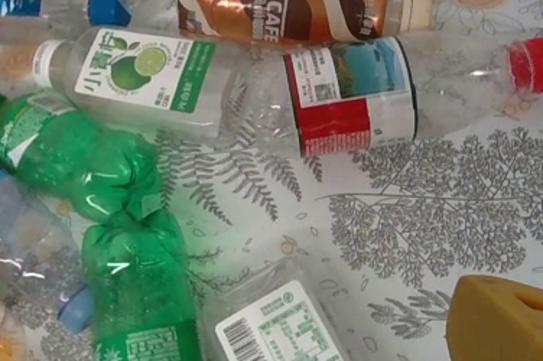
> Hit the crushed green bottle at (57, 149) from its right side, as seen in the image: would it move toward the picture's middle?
no
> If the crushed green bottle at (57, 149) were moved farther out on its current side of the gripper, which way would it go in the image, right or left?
left
